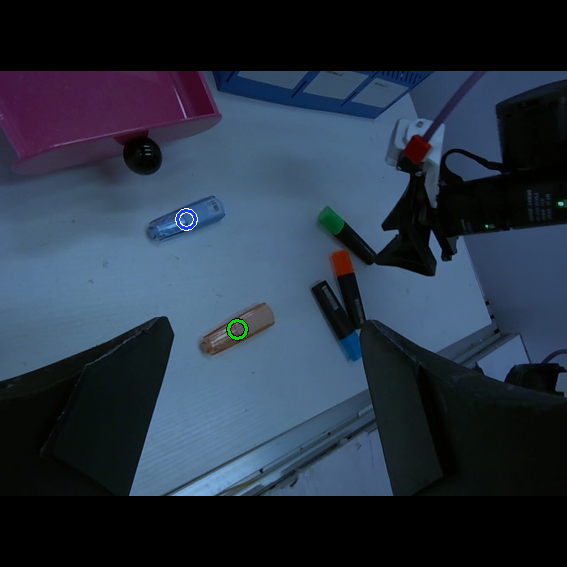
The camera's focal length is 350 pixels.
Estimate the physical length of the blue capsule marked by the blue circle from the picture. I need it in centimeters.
8.5

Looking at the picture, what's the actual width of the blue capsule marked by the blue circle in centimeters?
2.5

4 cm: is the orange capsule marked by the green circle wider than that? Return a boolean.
False

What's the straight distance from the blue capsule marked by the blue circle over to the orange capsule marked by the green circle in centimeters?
12.1

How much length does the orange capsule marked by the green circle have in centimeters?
8.6

